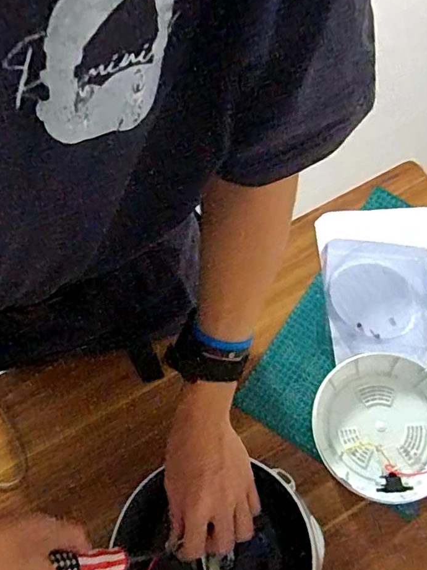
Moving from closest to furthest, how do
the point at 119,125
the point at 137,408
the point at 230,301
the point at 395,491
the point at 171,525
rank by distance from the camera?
the point at 119,125 < the point at 230,301 < the point at 171,525 < the point at 395,491 < the point at 137,408

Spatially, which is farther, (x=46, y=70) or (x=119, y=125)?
(x=119, y=125)

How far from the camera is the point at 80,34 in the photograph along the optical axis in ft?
0.69

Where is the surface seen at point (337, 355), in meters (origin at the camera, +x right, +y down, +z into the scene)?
(0.193, 0.110, 0.740)

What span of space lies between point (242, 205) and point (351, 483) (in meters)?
0.44

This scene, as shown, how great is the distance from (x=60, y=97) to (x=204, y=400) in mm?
314

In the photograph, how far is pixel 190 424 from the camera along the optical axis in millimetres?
471

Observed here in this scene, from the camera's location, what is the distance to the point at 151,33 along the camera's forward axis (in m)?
0.23

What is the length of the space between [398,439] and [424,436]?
0.04 metres

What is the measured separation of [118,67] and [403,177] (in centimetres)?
76.5

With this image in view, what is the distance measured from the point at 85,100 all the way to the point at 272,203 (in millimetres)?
200

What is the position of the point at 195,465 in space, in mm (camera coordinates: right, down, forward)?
(-17, 175, 457)

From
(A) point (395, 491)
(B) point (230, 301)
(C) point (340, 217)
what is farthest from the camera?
(C) point (340, 217)

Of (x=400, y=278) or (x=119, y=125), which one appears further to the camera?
(x=400, y=278)

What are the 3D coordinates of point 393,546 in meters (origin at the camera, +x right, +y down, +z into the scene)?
(0.261, 0.380, 0.667)

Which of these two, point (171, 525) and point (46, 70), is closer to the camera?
point (46, 70)

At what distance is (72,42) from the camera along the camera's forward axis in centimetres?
21.3

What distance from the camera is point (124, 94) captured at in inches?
9.98

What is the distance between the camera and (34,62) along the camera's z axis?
0.22 metres

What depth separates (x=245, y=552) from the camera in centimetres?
49.3

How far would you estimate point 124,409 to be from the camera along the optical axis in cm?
72.6

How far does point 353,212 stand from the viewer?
33.09 inches

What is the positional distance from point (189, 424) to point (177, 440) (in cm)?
2.6
